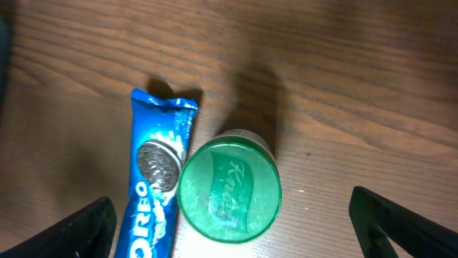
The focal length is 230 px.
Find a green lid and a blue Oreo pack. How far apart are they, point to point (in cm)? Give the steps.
Green lid: pixel (230, 186), depth ≈ 14.1 cm
Blue Oreo pack: pixel (164, 117), depth ≈ 20.5 cm
Gap in the image plane ≈ 7.2 cm
Depth gap = 20.5 - 14.1 = 6.4 cm
Straight-line distance = sqrt(gap in the image plane^2 + depth gap^2) = sqrt(7.2^2 + 6.4^2) = 9.6 cm
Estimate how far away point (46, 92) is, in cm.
24.4
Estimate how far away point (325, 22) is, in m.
0.21
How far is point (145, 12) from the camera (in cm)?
22.4
